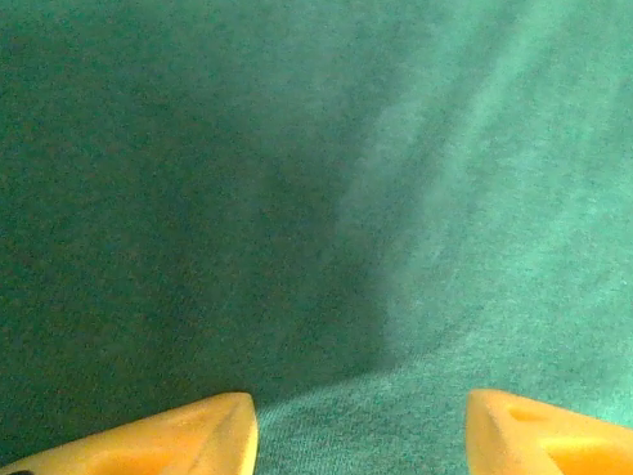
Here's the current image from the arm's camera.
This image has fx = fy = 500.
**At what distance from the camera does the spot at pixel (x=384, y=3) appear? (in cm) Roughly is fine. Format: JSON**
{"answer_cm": 10}

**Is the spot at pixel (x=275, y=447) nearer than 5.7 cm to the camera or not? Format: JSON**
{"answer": false}

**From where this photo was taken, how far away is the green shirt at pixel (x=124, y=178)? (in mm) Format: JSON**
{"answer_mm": 80}

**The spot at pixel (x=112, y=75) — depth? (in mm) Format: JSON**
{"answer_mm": 78}

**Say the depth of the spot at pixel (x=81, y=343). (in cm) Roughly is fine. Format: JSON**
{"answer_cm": 8}

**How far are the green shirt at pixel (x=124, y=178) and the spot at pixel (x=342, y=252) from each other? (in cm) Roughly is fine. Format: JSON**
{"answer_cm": 4}

